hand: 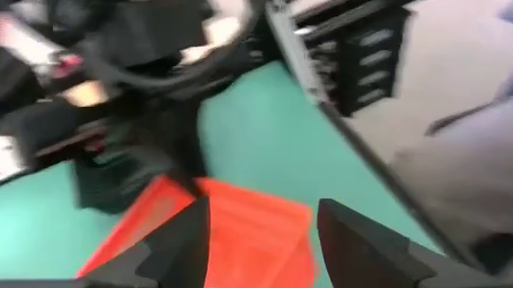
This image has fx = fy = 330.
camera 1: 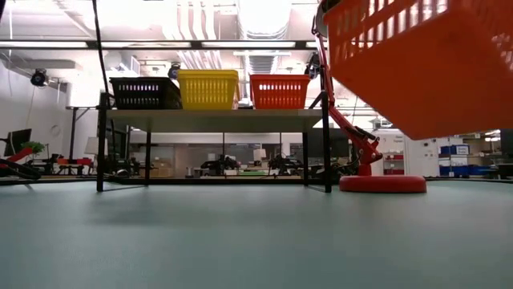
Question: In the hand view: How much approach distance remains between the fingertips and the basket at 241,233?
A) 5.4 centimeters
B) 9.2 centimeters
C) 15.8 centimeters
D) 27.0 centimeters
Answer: B) 9.2 centimeters

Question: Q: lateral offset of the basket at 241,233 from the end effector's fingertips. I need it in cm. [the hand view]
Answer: 0.6 centimeters left

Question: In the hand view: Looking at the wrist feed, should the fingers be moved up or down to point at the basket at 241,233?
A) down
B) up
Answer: A) down

